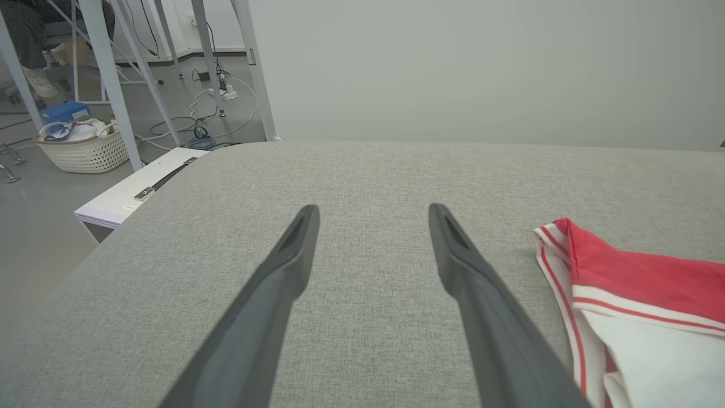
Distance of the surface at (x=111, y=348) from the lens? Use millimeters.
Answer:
199 mm.
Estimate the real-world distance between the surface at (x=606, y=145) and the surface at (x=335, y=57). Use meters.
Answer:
0.678 m.
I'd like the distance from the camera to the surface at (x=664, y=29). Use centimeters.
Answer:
49.7 cm.
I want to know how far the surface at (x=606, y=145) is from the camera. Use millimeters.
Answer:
651 mm.
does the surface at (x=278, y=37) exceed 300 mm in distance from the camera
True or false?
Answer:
True.
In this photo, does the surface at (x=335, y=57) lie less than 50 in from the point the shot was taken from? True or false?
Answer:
True.
